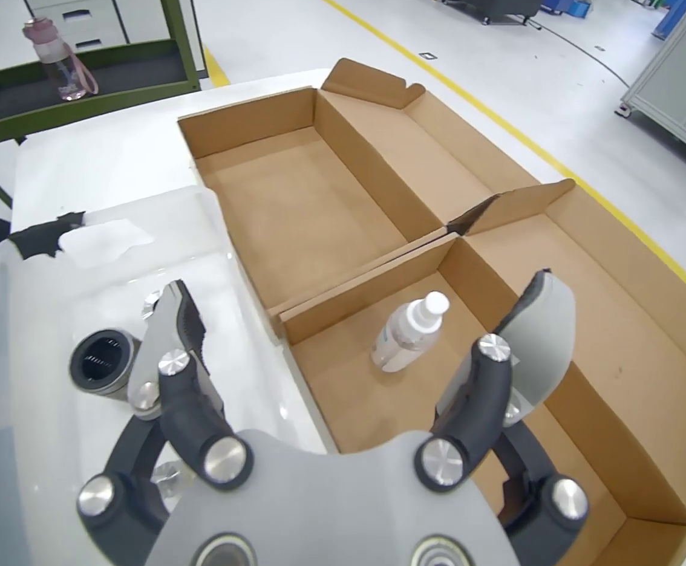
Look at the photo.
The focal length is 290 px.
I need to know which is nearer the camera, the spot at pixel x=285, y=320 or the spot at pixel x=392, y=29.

the spot at pixel x=285, y=320

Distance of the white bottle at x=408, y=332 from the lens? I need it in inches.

8.3 inches

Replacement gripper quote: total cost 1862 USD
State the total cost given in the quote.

1862 USD

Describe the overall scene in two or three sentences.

A two-fingered gripper hovers over a work table holding two open cardboard boxes and a translucent plastic bin. One box is empty, while the other holds a small white bottle, and the bin contains a dark cylindrical part and some clear items. Behind the table is a pale floor with yellow lines, along with a green-framed shelf or cart and some equipment.

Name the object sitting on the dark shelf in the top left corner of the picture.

A clear drinking bottle with a pink lid

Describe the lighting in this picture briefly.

Bright, even indoor lighting

